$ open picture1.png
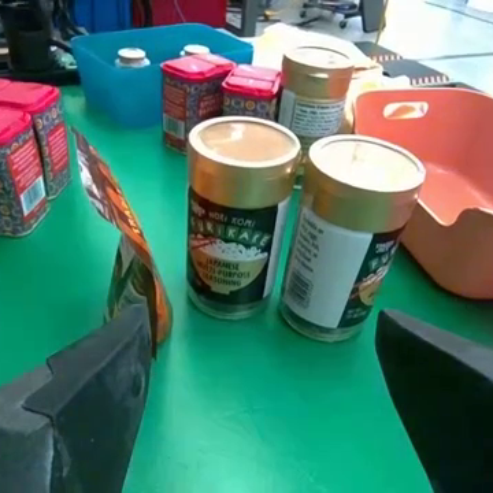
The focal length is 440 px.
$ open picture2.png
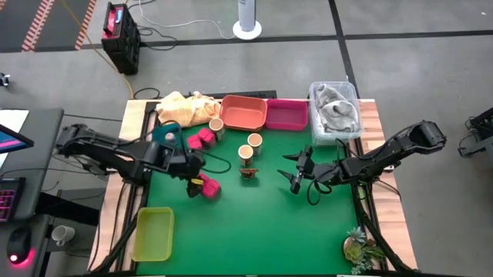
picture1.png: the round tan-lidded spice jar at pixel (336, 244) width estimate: 5.1 cm
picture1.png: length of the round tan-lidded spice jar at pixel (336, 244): 11.9 cm
